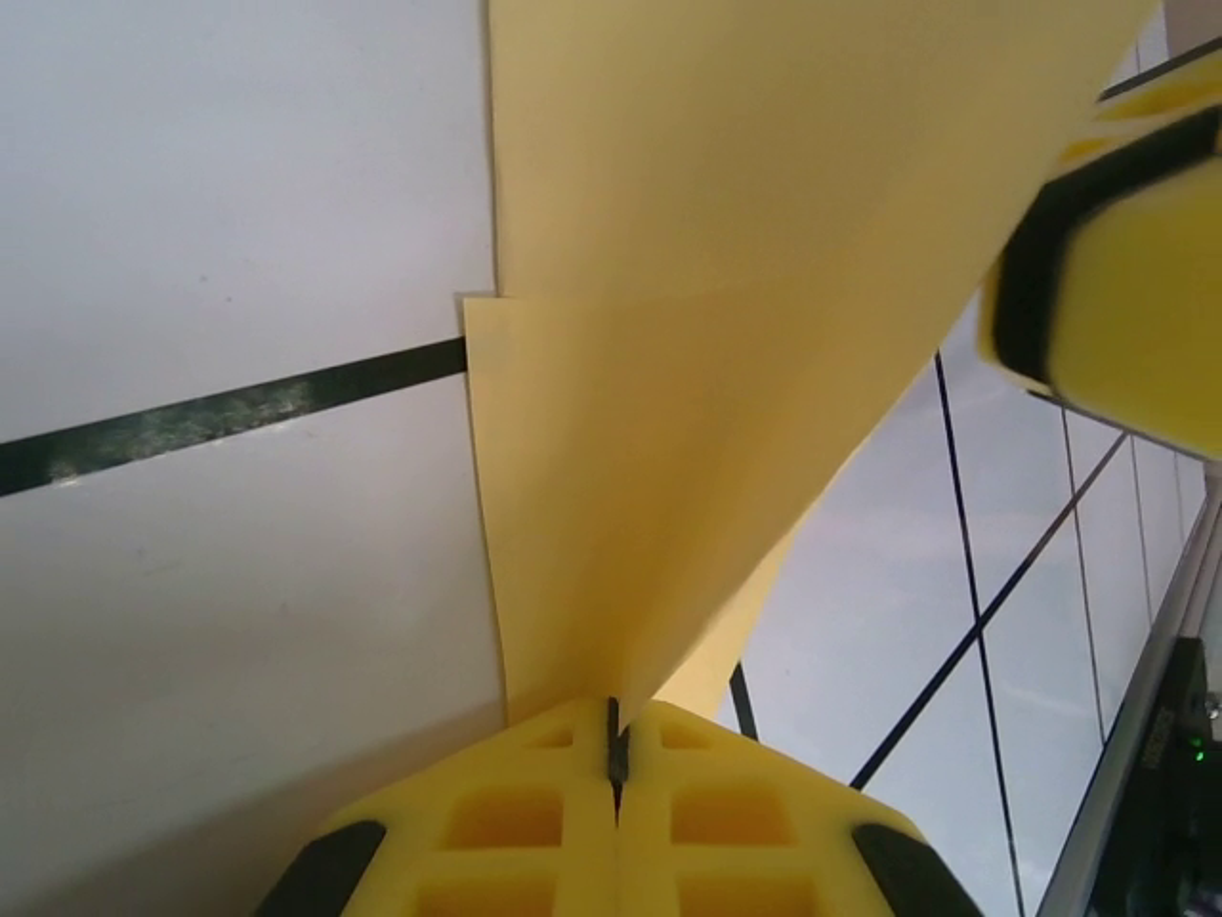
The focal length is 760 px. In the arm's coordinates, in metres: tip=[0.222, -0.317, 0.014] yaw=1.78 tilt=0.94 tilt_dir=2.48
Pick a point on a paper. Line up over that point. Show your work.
Paper: pixel (757, 199)
Spot straight below the gripper: (578, 727)
Offset right in the image ≈ 0.007 m
Offset up in the image ≈ 0.066 m
Image right, in the arm's axes = (cos(yaw), sin(yaw)) = (cos(1.78), sin(1.78)) = (-0.208, 0.978)
Image up, in the arm's axes = (-sin(yaw), cos(yaw)) = (-0.978, -0.208)
Move = offset right * image right + offset up * image up = 0.007 * (-0.208, 0.978) + 0.066 * (-0.978, -0.208) = (-0.066, -0.007) m
New position = tip + move = (0.222, -0.317) + (-0.066, -0.007) = (0.156, -0.324) m
Distance to move = sqrt((-0.066)^2 + (-0.007)^2) = 0.066 m
Lined up already (within 0.02 m)? 0.066 >= 0.02, so no
